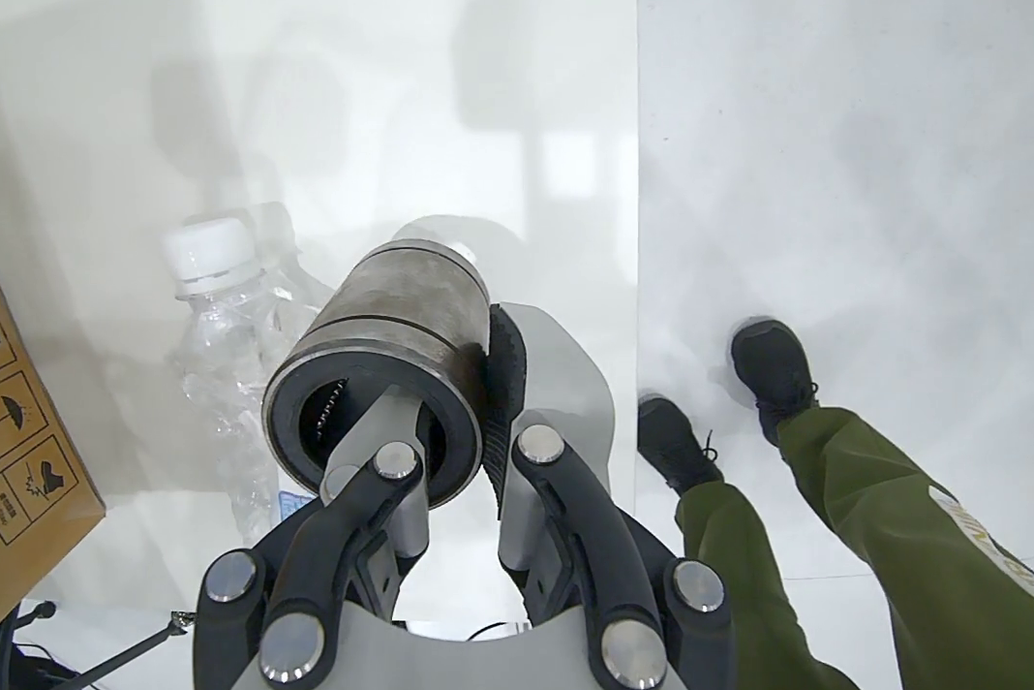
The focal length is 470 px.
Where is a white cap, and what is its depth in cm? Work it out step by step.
Position in the image: (213, 255)
Edge pixels: (202, 222), (222, 289)
Apparent size = √((222 - 202)² + (289 - 222)²) = 70 px
Actual size ≈ 2.4 cm
Distance from the camera = focal length · actual size / apparent size = 470 · 2.4 / 70 = 16.1 cm
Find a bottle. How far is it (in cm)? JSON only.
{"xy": [248, 312], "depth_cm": 18.2}
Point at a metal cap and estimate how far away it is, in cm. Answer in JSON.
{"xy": [699, 585], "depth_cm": 6.9}
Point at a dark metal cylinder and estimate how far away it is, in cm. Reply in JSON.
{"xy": [407, 319], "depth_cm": 10.7}
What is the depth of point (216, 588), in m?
0.071
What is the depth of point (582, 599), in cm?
6.8
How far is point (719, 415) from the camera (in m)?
0.843
